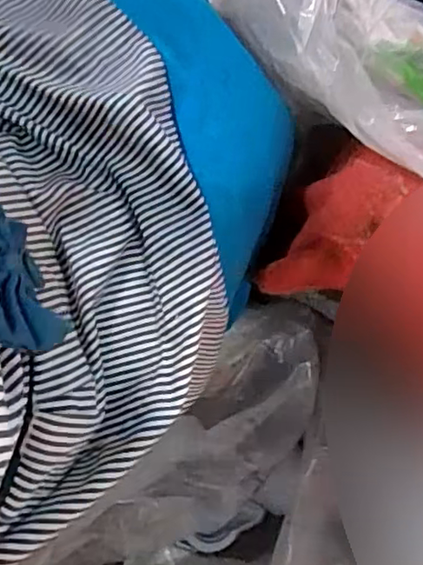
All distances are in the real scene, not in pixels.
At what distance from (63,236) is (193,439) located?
306 millimetres

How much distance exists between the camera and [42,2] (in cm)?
42.2

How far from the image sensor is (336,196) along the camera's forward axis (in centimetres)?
52.0

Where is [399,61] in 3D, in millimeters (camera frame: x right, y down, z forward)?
(151, -180, 457)

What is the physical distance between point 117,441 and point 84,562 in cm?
26.4

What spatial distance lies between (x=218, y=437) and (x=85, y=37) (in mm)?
426

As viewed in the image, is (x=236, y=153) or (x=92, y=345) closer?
(x=92, y=345)

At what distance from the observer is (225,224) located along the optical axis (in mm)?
497

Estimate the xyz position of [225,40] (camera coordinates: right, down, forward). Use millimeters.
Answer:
(12, -209, 479)

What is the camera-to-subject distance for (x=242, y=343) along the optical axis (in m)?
0.68

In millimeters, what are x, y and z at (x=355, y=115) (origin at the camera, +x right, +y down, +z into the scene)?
(118, -139, 471)

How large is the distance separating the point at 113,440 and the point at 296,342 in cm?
31.6

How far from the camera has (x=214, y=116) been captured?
469mm

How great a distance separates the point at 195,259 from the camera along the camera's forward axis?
1.414 ft

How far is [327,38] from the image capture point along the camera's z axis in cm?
45.3

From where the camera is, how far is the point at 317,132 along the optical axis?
31.25 inches

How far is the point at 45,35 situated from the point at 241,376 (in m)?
0.42

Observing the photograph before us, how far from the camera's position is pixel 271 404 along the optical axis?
0.67m

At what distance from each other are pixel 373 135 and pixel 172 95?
173mm
